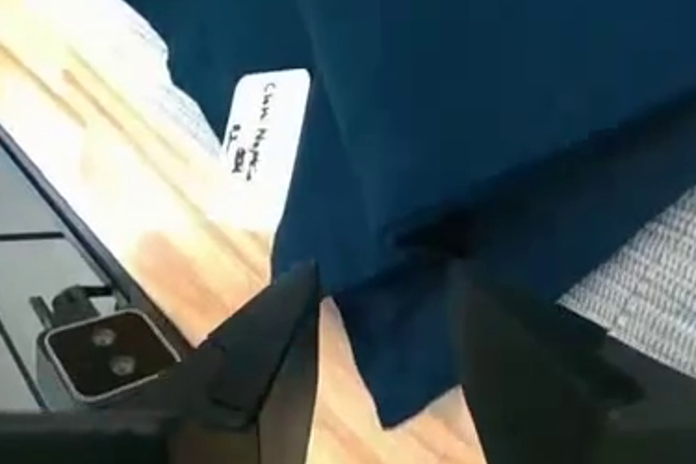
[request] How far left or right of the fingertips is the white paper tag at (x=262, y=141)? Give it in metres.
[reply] left: 0.033 metres
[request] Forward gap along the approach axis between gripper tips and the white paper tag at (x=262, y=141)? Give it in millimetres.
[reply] 109 millimetres
